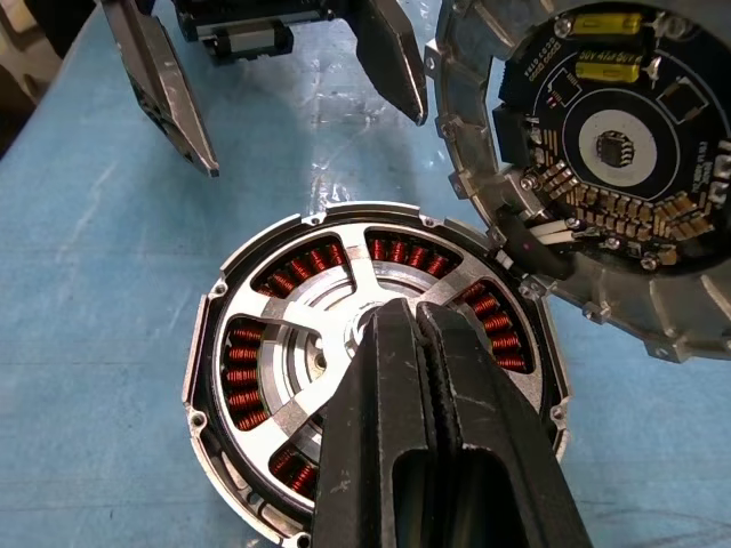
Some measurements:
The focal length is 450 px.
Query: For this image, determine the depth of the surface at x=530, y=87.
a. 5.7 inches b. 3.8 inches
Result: b. 3.8 inches
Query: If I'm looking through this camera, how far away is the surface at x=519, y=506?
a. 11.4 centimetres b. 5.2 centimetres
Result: b. 5.2 centimetres
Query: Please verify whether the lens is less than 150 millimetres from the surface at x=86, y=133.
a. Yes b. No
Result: b. No
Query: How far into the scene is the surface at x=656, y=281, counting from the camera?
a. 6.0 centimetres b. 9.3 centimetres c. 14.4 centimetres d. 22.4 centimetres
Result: b. 9.3 centimetres
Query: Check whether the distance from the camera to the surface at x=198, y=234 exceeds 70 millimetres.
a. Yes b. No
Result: a. Yes
